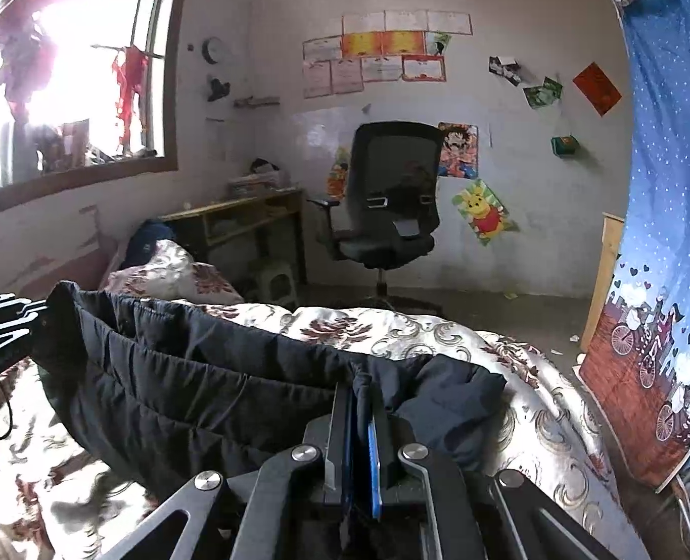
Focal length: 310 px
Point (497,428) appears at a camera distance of 0.34 metres.
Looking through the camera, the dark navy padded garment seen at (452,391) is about 0.37 metres away.
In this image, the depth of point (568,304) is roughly 1.75 metres.
